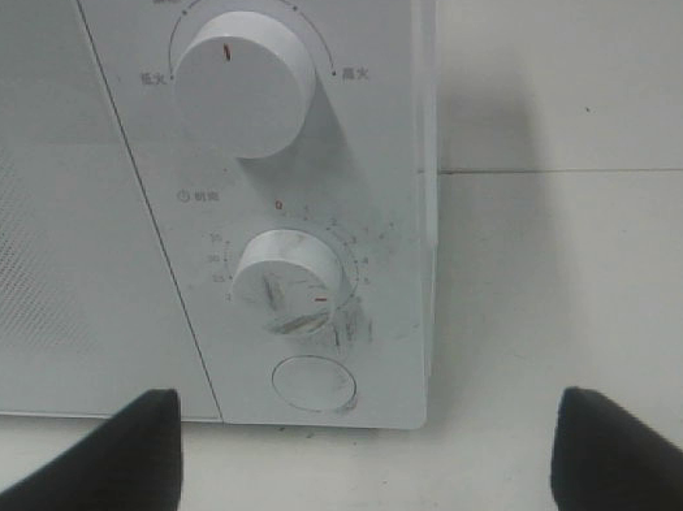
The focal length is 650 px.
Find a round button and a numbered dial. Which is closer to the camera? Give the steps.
Round button: pixel (314, 384), depth: about 27.5 cm
Numbered dial: pixel (245, 74), depth: about 17.3 cm
Comparison: 17.3 < 27.5
Closer to the camera: numbered dial
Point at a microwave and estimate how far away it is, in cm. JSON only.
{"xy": [195, 161], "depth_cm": 21.2}
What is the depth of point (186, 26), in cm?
18.4
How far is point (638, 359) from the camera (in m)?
0.340
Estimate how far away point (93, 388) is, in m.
0.295
